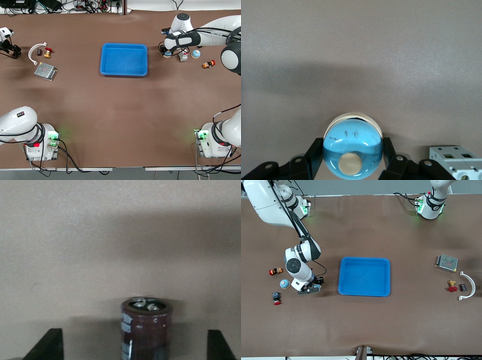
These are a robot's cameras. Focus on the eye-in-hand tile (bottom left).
depth of the electrolytic capacitor at column 143, row 352 = 14.5 cm
the electrolytic capacitor at column 143, row 352 sideways distance from gripper = right by 0.6 cm
